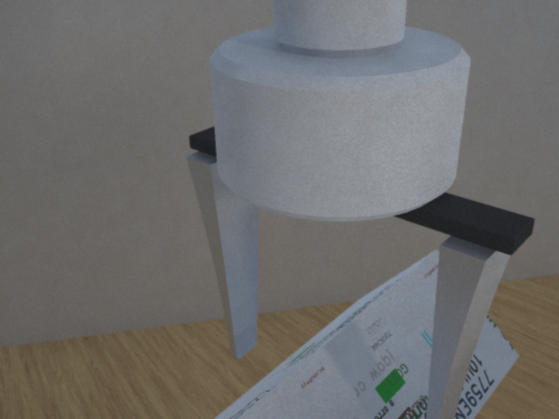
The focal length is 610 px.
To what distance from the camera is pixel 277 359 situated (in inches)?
97.04

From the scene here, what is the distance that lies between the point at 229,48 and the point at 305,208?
0.058m

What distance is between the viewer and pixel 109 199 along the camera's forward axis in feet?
8.386

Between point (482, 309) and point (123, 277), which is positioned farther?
point (123, 277)

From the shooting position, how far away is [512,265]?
3.478 metres

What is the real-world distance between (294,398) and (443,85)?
131 mm

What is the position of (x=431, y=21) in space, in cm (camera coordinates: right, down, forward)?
(73.2, -90.9, 295.3)

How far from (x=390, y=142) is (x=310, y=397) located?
11.6cm

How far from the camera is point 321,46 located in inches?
6.96

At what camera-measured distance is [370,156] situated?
17.0 centimetres

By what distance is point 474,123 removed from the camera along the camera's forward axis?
3.175 meters

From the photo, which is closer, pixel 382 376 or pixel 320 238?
pixel 382 376

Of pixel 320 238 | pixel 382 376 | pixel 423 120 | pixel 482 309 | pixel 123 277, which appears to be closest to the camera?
pixel 423 120

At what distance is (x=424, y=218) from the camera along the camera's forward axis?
0.189 m

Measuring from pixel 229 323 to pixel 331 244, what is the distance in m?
2.741

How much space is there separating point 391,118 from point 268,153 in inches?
1.42

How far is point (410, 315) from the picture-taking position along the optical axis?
286 mm

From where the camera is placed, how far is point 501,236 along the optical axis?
0.174 meters

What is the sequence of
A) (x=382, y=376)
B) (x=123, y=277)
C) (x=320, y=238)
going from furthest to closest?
(x=320, y=238)
(x=123, y=277)
(x=382, y=376)

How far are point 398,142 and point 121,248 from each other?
255.5 cm

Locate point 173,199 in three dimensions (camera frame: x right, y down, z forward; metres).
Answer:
(-0.461, -0.044, 2.658)

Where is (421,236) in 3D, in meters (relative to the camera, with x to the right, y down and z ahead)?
(0.742, 0.144, 3.198)
